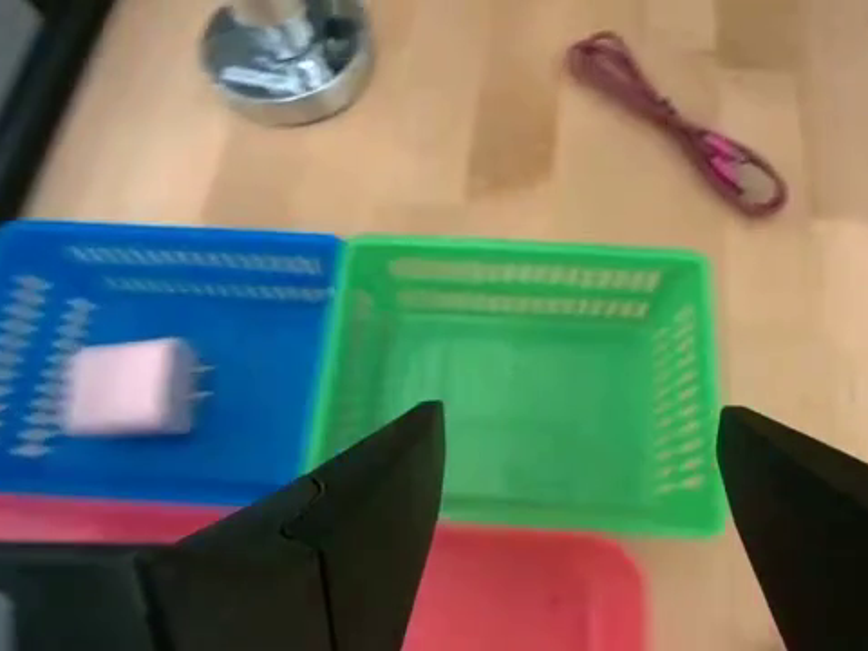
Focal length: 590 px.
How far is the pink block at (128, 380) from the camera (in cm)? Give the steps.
Actual size ≈ 4.0 cm
Endpoints: (128, 342), (128, 434)
Size in the image = 434 - 342 = 92 px
Distance from the camera = focal length · actual size / size in the image = 590 · 4.0 / 92 = 25.7 cm
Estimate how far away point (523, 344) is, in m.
0.28
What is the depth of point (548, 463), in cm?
26.4
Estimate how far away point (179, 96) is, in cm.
33.8
